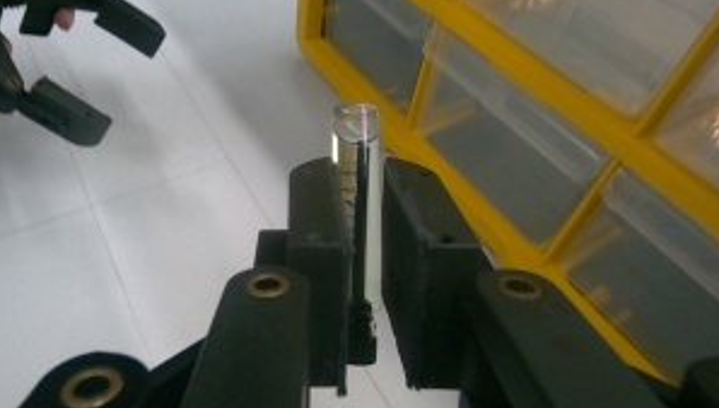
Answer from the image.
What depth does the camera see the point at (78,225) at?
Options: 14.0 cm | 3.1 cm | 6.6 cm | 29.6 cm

29.6 cm

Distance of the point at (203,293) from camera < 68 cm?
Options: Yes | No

Yes

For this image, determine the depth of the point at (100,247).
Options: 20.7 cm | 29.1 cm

29.1 cm

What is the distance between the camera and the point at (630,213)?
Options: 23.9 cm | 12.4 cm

23.9 cm

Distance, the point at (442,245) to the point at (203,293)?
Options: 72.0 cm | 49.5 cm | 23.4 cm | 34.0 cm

23.4 cm

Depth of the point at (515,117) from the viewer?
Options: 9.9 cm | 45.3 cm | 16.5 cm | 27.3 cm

27.3 cm

